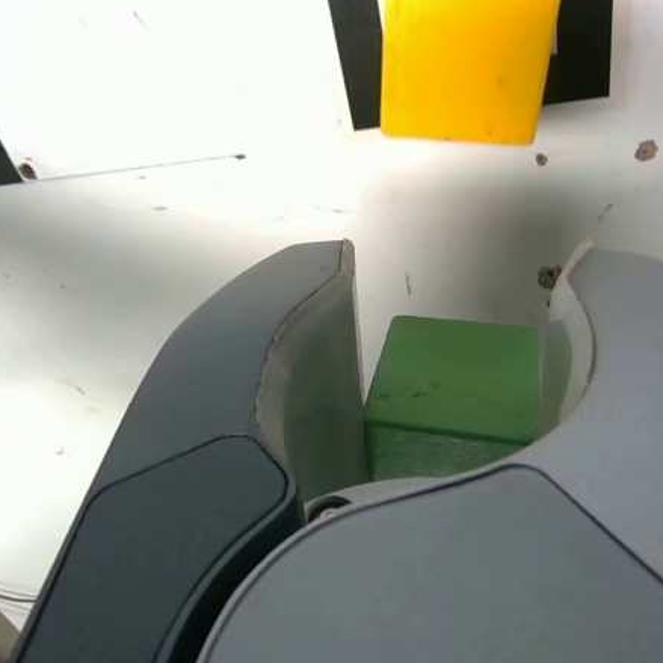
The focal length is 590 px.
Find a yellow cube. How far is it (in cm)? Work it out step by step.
Pixel: (471, 12)
Edge pixels: (385, 34), (551, 45)
Apparent span = sqrt((551 - 385)**2 + (45 - 34)**2) = 166 px
True span ~ 3.8 cm
Distance = focal length * true span / apparent span = 590 * 3.8 / 166 = 13.5 cm
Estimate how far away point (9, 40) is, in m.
0.25
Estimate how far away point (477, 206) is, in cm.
25.0
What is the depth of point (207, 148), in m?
0.26
